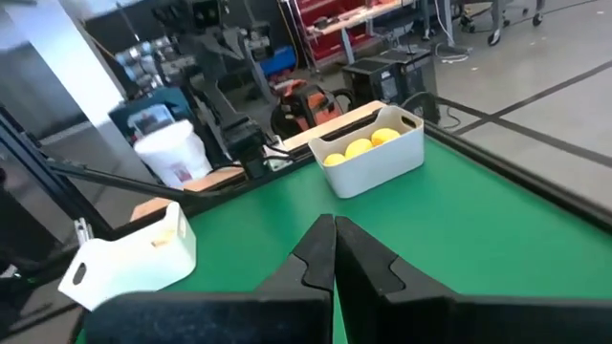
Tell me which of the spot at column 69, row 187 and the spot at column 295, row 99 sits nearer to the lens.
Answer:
the spot at column 69, row 187
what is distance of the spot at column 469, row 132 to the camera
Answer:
roughly 2.06 m
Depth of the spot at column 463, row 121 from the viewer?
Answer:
roughly 2.21 m
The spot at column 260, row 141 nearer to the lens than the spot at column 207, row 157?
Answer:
yes
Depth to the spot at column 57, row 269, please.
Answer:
roughly 0.69 m
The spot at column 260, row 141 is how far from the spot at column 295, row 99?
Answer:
roughly 1.60 m
